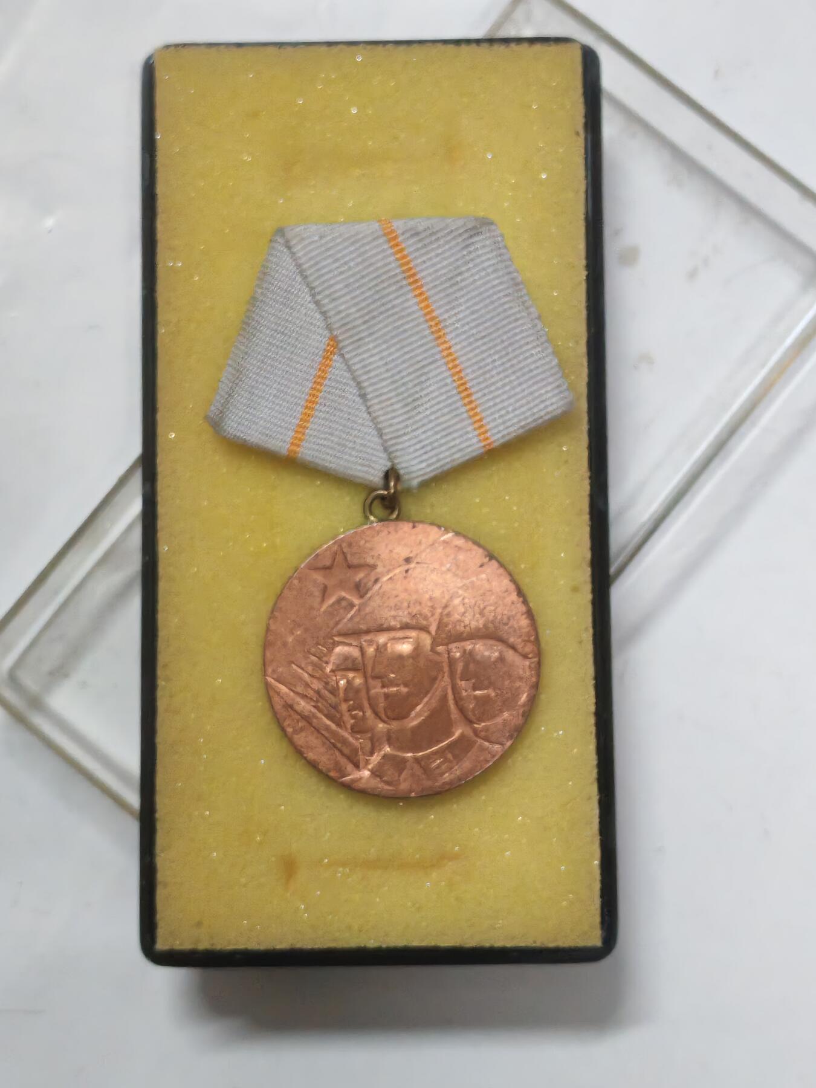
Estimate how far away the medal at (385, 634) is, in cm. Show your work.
Edges: (301, 565), (502, 755)
Real size: about 3.6 cm
Size in the image = sqrt((502 - 301)^2 + (755 - 565)^2) = 277 px
Focal length: about 2130 px
Distance = focal length * real size / size in the image = 2130 * 3.6 / 277 = 27.7 cm
